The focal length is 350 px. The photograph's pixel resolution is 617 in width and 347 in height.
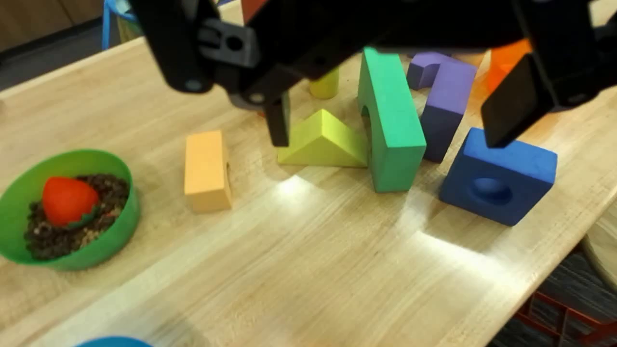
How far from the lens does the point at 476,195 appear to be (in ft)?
1.177

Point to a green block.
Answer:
[393,115]

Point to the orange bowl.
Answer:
[506,60]
